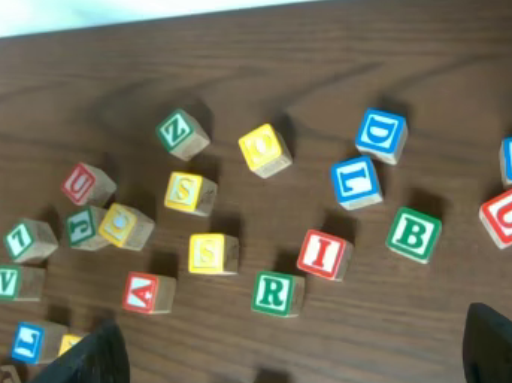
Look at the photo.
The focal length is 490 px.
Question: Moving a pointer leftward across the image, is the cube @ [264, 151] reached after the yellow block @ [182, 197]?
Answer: no

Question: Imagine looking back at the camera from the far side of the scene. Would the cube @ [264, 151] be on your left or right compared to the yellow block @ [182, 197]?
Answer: left

